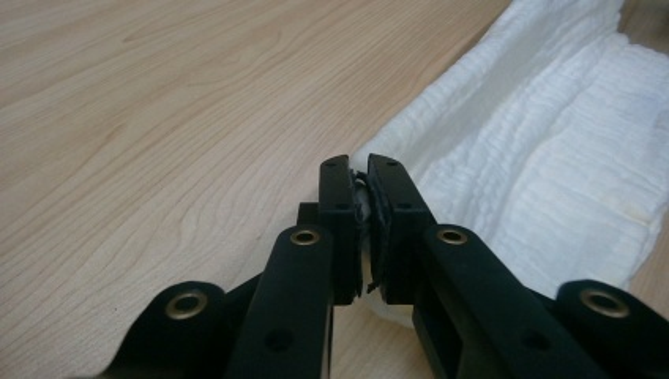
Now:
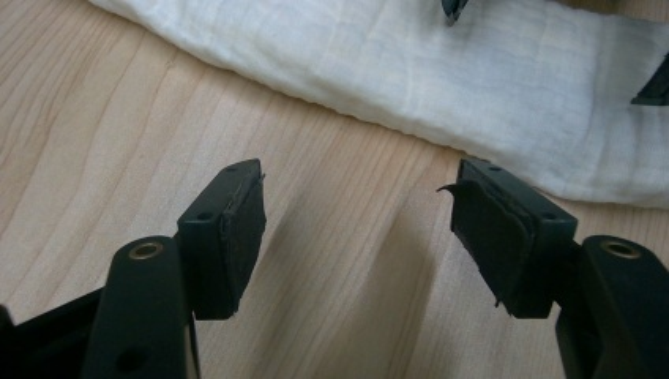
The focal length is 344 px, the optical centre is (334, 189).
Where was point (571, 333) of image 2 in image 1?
on the gripper
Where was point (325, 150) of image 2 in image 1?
hidden
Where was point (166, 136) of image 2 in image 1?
hidden
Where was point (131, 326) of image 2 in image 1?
on the gripper
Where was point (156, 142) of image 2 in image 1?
hidden
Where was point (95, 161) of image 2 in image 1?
hidden
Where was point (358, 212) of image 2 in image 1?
hidden
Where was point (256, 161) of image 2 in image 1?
on the gripper
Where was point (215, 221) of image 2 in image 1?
on the gripper
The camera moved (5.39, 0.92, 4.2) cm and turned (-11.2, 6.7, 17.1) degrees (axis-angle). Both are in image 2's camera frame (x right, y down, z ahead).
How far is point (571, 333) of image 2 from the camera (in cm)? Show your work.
Same point in image 1: it moves with the camera, so can't triangulate
Depth ≈ 6.4 cm
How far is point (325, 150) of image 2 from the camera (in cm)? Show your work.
Same point in image 1: hidden, so can't triangulate
Depth ≈ 12.7 cm
